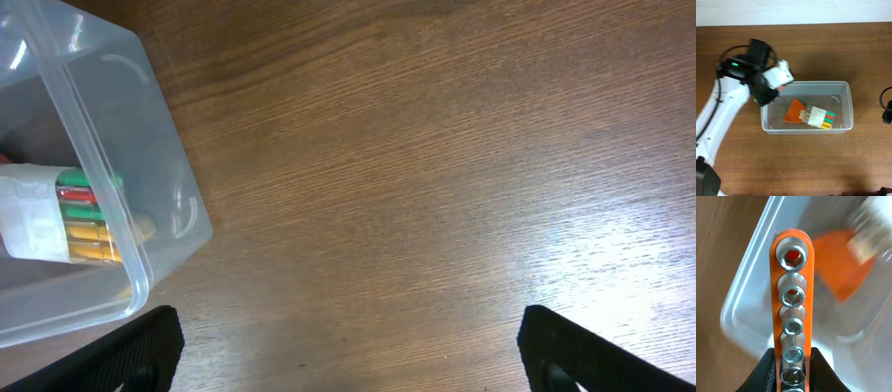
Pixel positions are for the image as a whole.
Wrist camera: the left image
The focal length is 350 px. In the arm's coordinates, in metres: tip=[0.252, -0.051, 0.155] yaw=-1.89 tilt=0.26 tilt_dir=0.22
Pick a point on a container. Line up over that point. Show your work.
Container: pixel (131, 185)
Going straight down, the gripper lands at: (377, 196)
Gap right in the image ≈ -0.134 m
Gap up in the image ≈ 0.018 m
Image right, in the arm's axes = (cos(yaw), sin(yaw)) = (cos(-1.89), sin(-1.89)) = (-0.314, -0.949)
Image up, in the arm's axes = (-sin(yaw), cos(yaw)) = (0.949, -0.314)
Move = gap right · image right + gap up · image up = -0.134 · (-0.314, -0.949) + 0.018 · (0.949, -0.314) = (0.059, 0.122) m
Target = tip + move = (0.252, -0.051) + (0.059, 0.122) = (0.311, 0.071) m
Distance to move = √(0.059² + 0.122²) = 0.136 m
Lined up before moving (within 0.02 m)? 0.136 ≥ 0.02, so no
